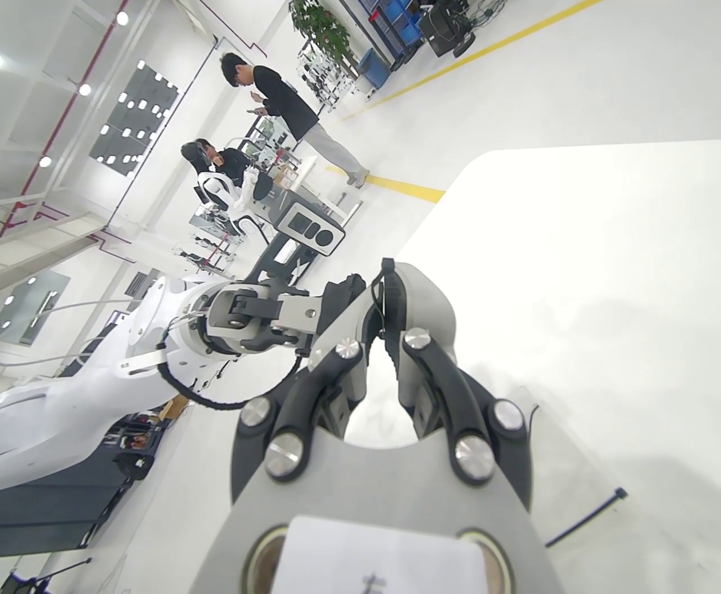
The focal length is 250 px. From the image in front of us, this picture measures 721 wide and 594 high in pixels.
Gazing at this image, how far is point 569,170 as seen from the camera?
0.338 meters

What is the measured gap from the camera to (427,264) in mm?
444

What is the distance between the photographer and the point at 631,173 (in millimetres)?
280

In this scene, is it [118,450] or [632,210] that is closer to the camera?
[632,210]

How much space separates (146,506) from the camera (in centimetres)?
294.9

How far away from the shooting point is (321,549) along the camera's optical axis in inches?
1.70

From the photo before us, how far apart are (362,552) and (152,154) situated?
7028 millimetres

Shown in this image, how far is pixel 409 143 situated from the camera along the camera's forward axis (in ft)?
8.551

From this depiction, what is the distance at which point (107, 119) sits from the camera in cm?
458.7

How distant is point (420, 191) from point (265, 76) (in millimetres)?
1560

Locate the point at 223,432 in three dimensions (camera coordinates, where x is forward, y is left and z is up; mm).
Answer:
(2528, 1605, -1565)

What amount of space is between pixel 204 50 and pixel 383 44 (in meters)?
3.899

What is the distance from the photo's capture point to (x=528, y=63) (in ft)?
5.832

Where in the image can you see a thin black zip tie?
(388, 265)

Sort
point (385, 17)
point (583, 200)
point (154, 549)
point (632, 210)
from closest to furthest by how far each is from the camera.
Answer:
point (632, 210) < point (583, 200) < point (154, 549) < point (385, 17)

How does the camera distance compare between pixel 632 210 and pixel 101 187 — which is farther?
pixel 101 187

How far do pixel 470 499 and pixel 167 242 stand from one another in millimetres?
6838

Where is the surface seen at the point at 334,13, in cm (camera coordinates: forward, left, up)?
(391.5, 74.3, 412.9)
